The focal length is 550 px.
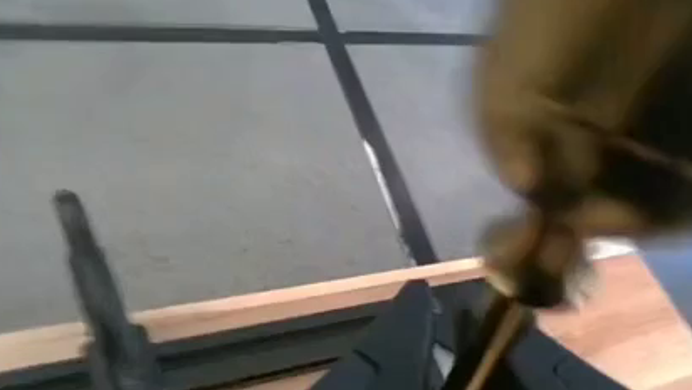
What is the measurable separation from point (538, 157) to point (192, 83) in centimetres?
150.5

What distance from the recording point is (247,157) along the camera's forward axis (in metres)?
1.359

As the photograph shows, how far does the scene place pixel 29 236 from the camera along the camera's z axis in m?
1.122

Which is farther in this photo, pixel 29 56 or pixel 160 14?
pixel 160 14

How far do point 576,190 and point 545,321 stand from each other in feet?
0.818

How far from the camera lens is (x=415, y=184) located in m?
1.415

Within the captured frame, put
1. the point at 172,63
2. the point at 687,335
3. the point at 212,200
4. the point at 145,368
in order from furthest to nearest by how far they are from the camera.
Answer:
the point at 172,63, the point at 212,200, the point at 687,335, the point at 145,368

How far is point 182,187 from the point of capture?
1266 millimetres

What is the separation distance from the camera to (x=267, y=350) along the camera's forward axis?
23.6 cm

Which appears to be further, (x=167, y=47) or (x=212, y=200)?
(x=167, y=47)

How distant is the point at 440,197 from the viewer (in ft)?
4.608

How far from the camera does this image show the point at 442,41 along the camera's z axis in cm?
185.3

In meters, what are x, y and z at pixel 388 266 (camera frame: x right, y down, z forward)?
(0.101, 0.165, 1.245)

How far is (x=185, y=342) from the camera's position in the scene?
0.750ft

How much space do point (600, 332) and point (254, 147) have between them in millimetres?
1169

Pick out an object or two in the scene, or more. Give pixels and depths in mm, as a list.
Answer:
- shiny gold candle stick holder [644,57]: 56 mm

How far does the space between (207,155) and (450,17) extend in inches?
42.69

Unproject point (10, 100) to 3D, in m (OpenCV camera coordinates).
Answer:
(-0.769, -0.218, 1.322)
